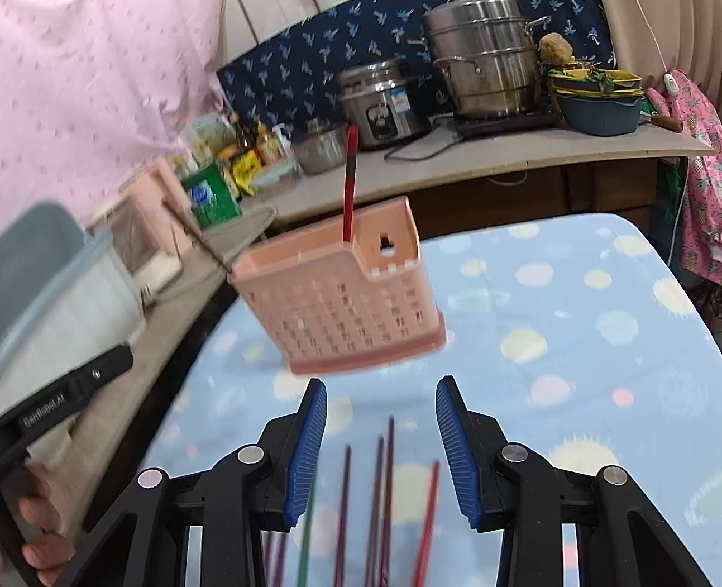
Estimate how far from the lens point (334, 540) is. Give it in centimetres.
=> 22.7 cm
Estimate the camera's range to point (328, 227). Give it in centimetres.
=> 34.5 cm
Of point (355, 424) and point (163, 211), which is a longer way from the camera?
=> Point (163, 211)
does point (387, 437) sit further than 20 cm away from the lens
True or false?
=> True
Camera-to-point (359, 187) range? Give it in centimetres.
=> 75.2 cm
